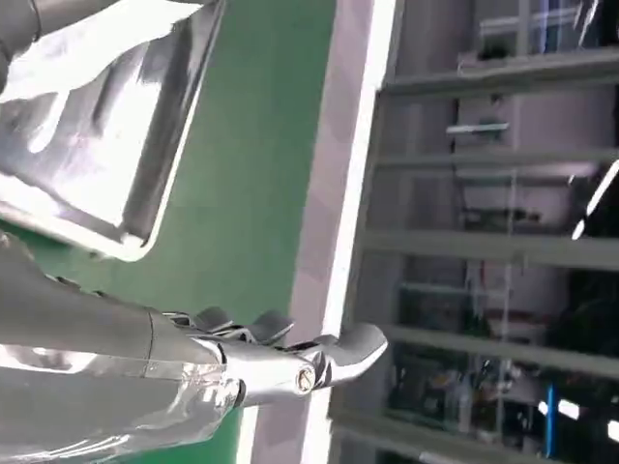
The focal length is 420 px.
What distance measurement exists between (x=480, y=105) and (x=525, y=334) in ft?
4.838

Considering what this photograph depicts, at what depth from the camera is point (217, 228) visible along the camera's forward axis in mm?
504

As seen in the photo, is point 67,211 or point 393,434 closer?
point 67,211

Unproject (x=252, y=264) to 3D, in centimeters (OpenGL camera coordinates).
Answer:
(-8.1, -4.5, -58.5)

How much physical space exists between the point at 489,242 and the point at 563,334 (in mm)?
643

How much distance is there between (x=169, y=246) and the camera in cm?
43.1

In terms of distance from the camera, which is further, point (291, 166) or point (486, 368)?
point (486, 368)

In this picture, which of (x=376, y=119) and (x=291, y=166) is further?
(x=376, y=119)

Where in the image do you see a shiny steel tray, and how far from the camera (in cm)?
(121, 144), 27.0 cm

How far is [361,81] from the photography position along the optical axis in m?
2.965

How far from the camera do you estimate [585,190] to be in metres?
2.596

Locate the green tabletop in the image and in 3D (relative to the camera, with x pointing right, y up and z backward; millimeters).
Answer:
(260, 174), at (-70, 81, -589)

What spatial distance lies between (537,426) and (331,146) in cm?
196.4

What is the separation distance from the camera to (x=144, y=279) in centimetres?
40.1

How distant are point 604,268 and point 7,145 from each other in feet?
9.164

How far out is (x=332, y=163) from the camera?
2.579 meters

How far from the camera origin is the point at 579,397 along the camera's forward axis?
2353 mm

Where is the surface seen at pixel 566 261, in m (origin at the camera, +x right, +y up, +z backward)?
(1.416, -0.164, -2.423)

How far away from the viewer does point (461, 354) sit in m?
2.530
